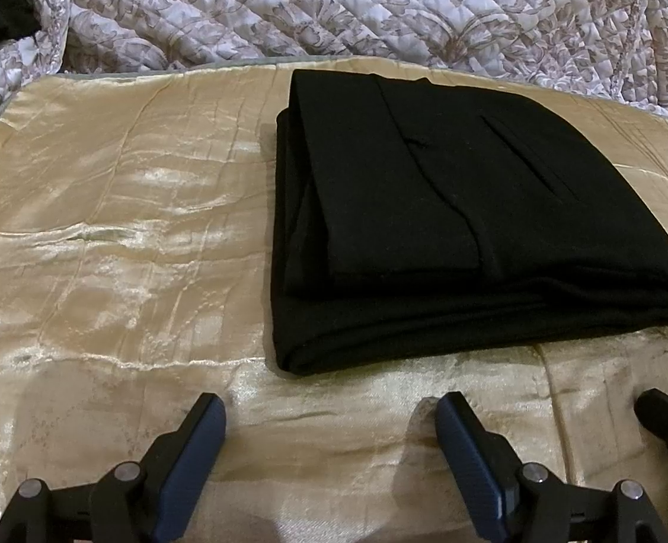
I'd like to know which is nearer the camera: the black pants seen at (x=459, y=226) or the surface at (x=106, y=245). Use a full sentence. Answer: Depth-wise, of the black pants seen at (x=459, y=226) and the surface at (x=106, y=245), the nearer is the black pants seen at (x=459, y=226).
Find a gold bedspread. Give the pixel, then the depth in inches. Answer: (x=97, y=250), 6 inches
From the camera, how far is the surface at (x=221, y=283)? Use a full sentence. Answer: The distance from the camera to the surface at (x=221, y=283) comes out to 6 inches.
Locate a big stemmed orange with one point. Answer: I can't tell, because I don't see any big stemmed orange.
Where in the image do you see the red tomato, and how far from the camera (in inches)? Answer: This image doesn't seem to have a red tomato in it.
